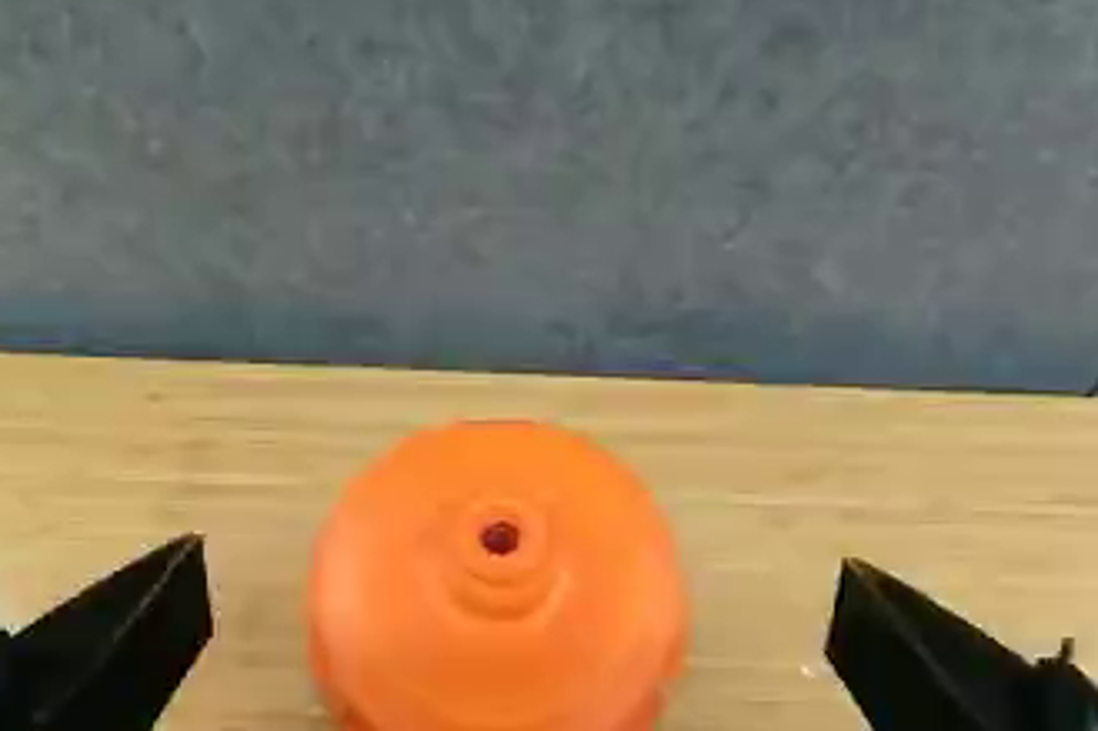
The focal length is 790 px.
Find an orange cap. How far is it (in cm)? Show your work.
Position in the image: (495, 602)
Edges: (305, 620), (689, 620)
Size in the image = 689 - 305 = 384 px
Real size ≈ 6.7 cm
Distance from the camera = focal length · real size / size in the image = 790 · 6.7 / 384 = 13.8 cm
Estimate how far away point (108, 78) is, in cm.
30.3
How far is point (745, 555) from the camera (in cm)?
36.0
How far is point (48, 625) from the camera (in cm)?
14.1
